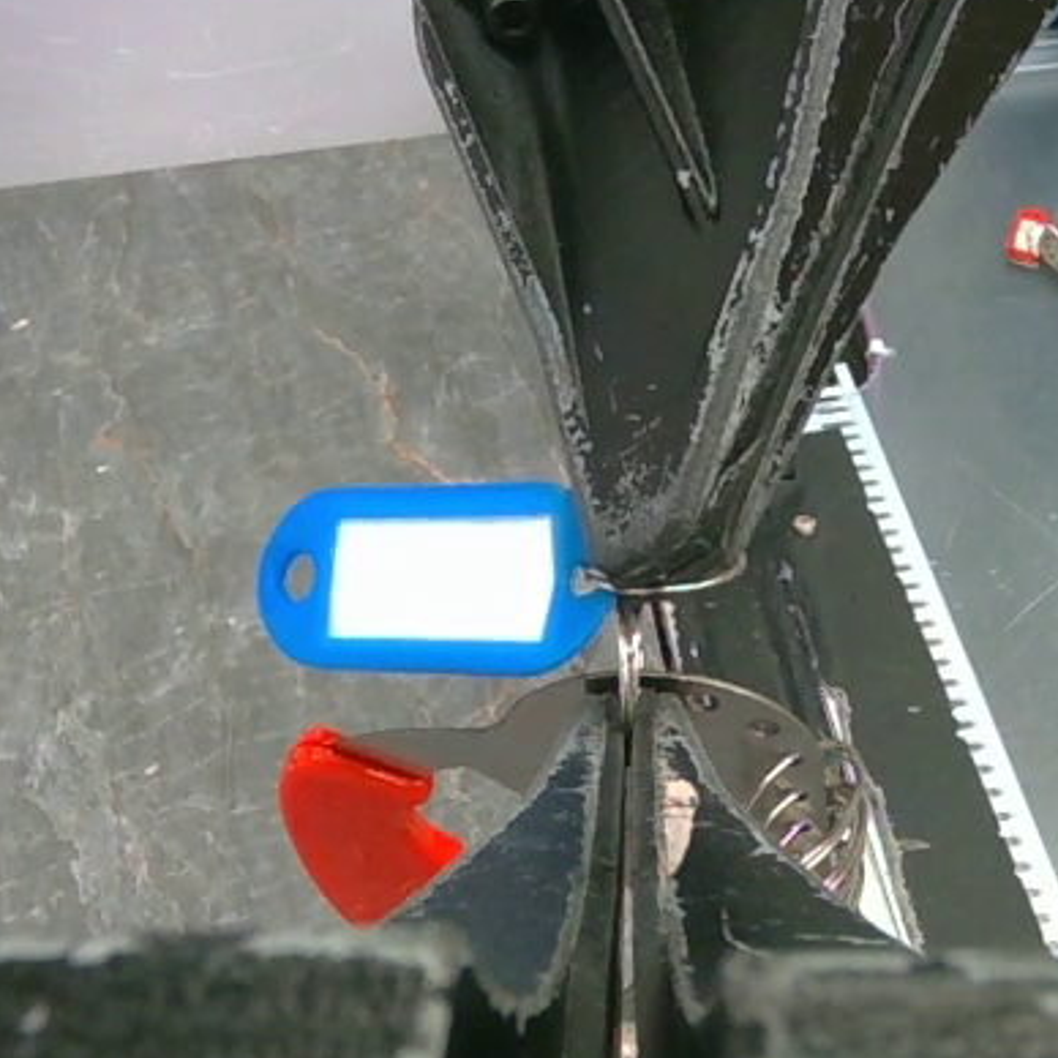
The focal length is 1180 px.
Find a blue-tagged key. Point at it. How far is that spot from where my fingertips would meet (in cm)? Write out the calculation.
Where the fingertips would meet: at (627, 721), depth ≈ 14.9 cm
Blue-tagged key: at (426, 582), depth ≈ 14.0 cm
Forward = object depth − fingertip depth = 14.0 − 14.9 = -0.9 cm
Right of the fingertips ≈ -2.4 cm
Down from the fingertips ≈ -1.8 cm
Straight-line distance = √(forward² + right² + down²) = √((-0.9)² + (-2.4)² + (-1.8)²) = 3.1 cm
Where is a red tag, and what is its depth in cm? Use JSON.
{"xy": [372, 849], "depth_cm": 17.9}
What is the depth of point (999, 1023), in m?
0.032
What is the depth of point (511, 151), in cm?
13.8
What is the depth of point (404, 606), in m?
0.139
